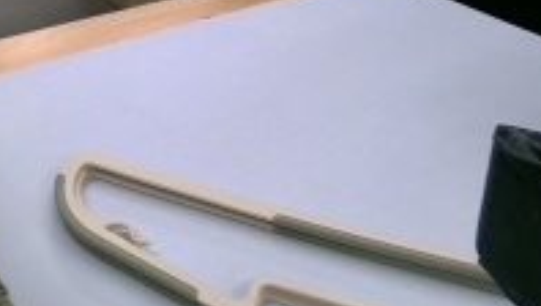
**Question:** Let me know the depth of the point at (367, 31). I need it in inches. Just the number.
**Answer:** 24.4

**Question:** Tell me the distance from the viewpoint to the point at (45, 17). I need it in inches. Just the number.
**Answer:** 71.6

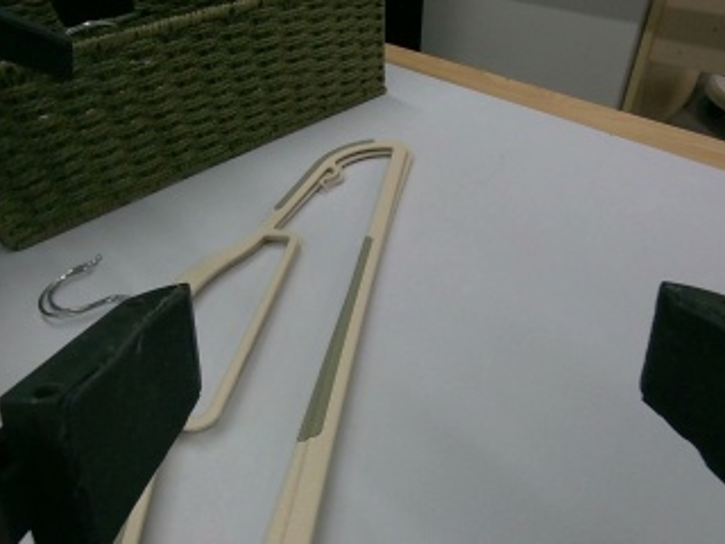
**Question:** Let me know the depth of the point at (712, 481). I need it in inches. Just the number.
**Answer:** 8.0

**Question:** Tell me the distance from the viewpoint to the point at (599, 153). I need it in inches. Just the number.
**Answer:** 16.0

